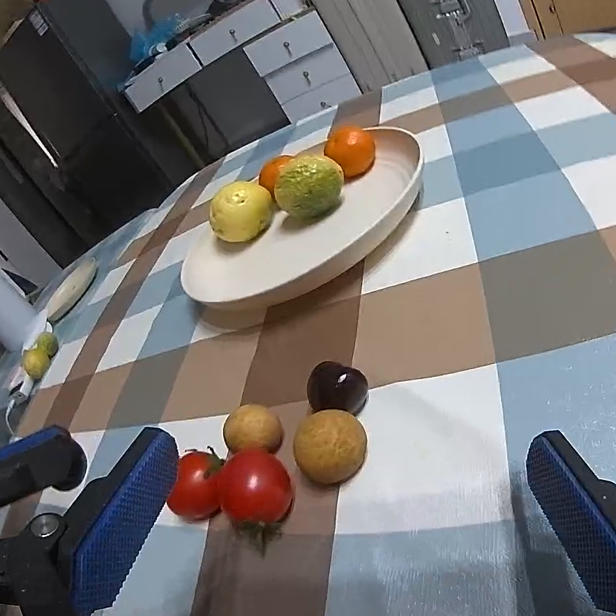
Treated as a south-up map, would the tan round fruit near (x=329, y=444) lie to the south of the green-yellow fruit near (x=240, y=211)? no
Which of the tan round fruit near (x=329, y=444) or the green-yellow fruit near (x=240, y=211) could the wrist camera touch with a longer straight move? the green-yellow fruit
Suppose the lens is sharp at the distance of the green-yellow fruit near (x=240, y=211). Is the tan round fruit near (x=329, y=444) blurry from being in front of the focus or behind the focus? in front of the focus
